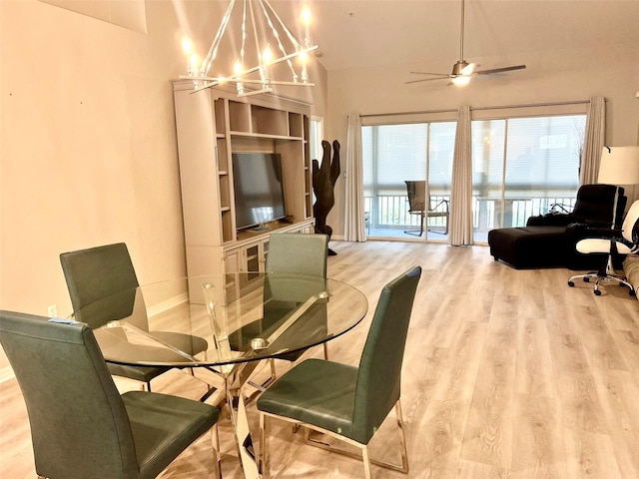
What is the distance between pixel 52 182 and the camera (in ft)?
10.1

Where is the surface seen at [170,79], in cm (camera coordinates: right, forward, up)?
(-136, 405, 146)

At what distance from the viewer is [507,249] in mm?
5539

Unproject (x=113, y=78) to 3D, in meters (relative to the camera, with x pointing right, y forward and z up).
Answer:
(-1.63, 3.52, 1.27)

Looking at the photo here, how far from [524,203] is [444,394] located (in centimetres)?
510

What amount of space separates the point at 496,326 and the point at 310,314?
210 cm

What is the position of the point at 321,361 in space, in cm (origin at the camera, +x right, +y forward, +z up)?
(1, 209, -58)

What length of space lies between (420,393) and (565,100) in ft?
18.0

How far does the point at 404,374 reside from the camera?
2.87m

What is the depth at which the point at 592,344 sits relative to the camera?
10.6ft

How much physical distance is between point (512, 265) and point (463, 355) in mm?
2865

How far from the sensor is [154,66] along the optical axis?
388cm

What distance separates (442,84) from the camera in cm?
683

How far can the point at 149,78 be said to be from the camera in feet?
12.6

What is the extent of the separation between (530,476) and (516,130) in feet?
19.1

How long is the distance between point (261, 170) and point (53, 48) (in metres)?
2.40

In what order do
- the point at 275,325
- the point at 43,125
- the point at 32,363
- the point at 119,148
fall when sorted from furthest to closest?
1. the point at 119,148
2. the point at 43,125
3. the point at 275,325
4. the point at 32,363

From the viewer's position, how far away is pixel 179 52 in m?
4.14

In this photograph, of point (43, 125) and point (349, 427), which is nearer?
point (349, 427)

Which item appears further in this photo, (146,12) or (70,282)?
(146,12)

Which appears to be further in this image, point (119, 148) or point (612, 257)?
point (612, 257)

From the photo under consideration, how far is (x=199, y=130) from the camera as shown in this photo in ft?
13.1

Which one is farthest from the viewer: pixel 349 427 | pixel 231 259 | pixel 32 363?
pixel 231 259
